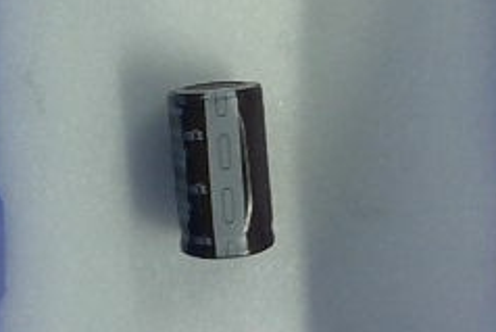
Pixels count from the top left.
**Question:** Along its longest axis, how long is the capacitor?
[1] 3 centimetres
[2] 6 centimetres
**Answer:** [2] 6 centimetres

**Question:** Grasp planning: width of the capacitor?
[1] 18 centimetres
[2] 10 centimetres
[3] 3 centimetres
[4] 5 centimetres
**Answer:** [3] 3 centimetres

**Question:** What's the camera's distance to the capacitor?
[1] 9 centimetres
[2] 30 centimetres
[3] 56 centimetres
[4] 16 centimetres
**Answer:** [2] 30 centimetres

